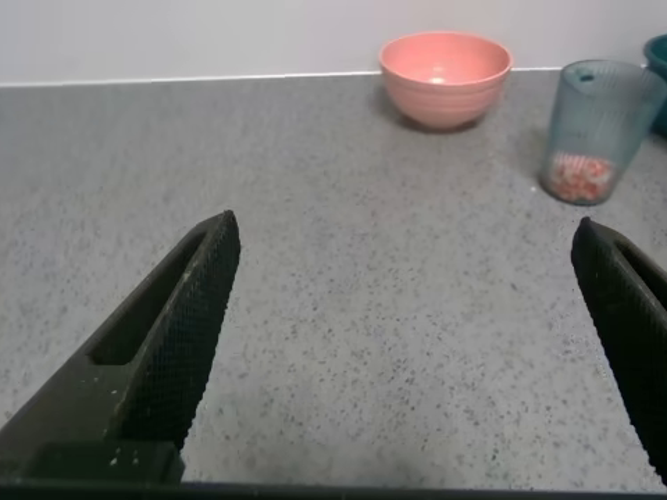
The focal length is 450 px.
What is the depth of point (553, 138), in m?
0.403
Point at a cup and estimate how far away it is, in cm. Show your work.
Location: (596, 131)
Edges: (589, 205), (619, 62)
Apparent size = √((619 − 589)² + (205 − 62)²) = 146 px
Physical size ≈ 12.7 cm
Depth = focal length × physical size ÷ apparent size = 450 × 12.7 ÷ 146 = 39.1 cm
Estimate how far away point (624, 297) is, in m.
0.097
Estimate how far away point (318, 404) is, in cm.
28.9
